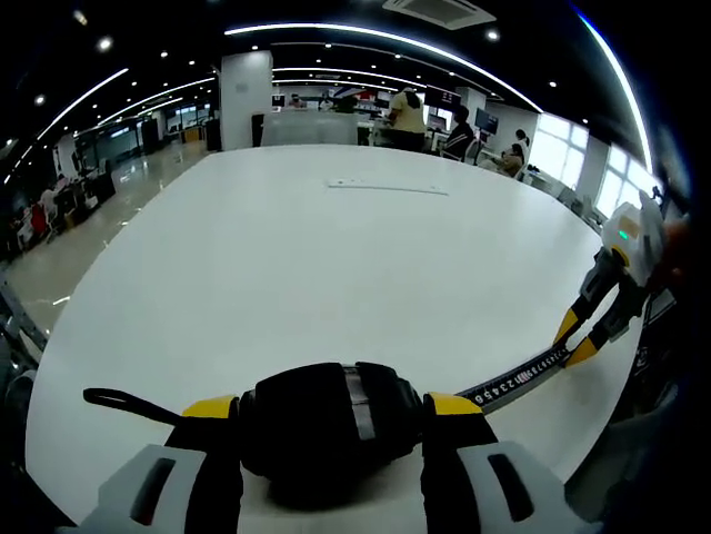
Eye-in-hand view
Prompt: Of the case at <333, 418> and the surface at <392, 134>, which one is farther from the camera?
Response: The surface at <392, 134>.

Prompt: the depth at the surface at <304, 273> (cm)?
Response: 25.0 cm.

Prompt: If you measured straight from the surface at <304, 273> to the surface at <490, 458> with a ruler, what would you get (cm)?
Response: 23.0 cm.

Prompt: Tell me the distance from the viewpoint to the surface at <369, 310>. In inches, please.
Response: 8.5 in.

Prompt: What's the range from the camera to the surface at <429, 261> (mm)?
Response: 286 mm.

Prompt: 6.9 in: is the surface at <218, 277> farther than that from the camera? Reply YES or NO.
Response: YES.

